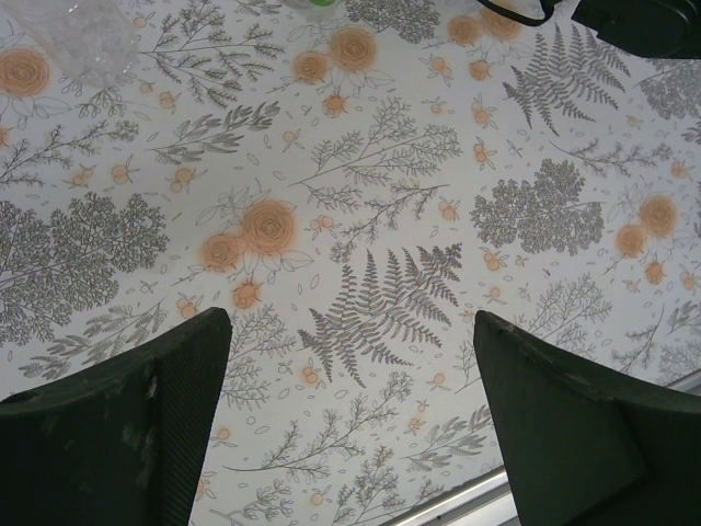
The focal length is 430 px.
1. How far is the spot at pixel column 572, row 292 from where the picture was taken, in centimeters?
Approx. 38.6 cm.
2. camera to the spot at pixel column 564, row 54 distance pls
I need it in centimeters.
Approx. 40.5 cm.
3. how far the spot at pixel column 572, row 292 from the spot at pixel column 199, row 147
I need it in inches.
Approx. 13.6 in.
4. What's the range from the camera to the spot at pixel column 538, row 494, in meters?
Approx. 0.098 m.
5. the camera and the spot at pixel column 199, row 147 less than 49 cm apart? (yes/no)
Yes.
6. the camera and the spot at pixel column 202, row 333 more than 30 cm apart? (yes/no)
No.
